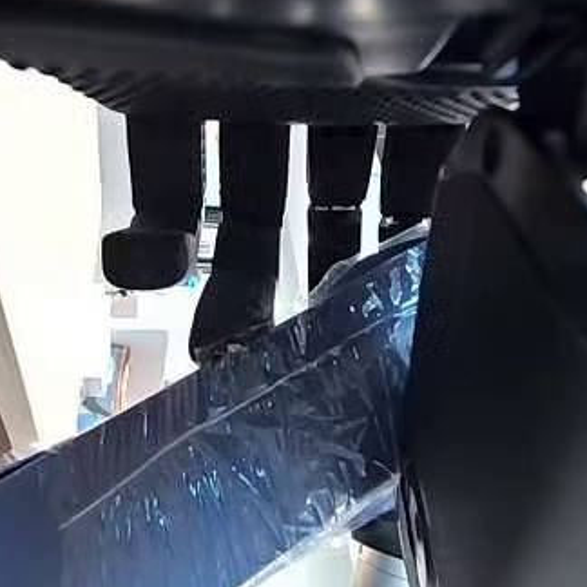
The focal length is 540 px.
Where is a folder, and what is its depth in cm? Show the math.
Pixel: (220, 482)
Edge pixels: (147, 401), (252, 583)
Apparent size = √((252 - 147)² + (583 - 401)²) = 210 px
Actual size ≈ 3.6 cm
Distance = focal length · actual size / apparent size = 540 · 3.6 / 210 = 9.3 cm
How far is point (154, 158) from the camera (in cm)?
12.3
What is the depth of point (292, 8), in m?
0.050
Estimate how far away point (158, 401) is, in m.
0.100
